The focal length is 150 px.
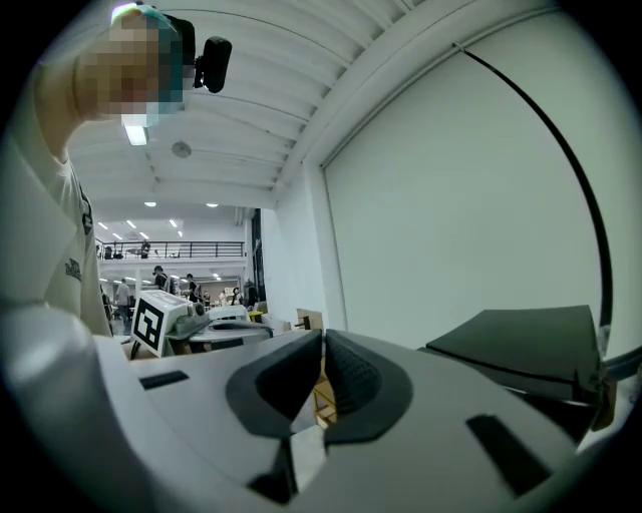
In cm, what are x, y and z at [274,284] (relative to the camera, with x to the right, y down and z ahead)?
(-91.6, 49.2, 263.4)

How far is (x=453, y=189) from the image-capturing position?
2.110ft

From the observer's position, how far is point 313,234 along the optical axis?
145.1 centimetres

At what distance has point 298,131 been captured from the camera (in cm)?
143.4

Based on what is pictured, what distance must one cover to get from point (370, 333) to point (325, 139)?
72.62 inches

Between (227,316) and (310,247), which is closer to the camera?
(310,247)

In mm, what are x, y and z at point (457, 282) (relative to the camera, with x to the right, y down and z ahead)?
(706, 134, 650)

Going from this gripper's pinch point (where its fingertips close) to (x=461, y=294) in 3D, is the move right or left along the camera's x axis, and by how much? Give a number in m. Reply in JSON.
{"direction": "right", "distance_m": 0.730}

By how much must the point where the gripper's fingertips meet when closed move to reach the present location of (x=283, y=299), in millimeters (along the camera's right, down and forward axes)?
(-637, 600, 2142)

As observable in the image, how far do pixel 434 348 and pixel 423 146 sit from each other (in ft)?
3.59

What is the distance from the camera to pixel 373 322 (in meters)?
1.11

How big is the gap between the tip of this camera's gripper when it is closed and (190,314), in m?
0.21

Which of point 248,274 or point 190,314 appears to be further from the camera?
point 248,274

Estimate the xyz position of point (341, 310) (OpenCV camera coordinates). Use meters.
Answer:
(0.150, 0.489, 1.342)

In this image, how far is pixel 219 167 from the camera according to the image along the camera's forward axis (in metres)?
1.65

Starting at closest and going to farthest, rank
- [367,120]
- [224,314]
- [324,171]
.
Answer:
[367,120] < [324,171] < [224,314]

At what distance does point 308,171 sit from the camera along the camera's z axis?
1552mm

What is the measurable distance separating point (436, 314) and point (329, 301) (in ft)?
2.76

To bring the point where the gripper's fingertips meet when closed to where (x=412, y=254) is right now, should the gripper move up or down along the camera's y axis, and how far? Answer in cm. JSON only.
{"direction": "up", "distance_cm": 6.5}

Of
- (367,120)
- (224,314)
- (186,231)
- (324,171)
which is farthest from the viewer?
(186,231)

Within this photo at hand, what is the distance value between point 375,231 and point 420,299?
1.850 feet

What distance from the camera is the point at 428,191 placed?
30.04 inches

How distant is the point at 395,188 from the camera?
94.4cm

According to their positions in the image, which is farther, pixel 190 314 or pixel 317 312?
pixel 317 312

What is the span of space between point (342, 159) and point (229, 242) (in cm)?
687.8

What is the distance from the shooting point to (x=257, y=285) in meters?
5.60

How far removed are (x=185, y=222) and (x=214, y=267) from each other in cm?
254.6
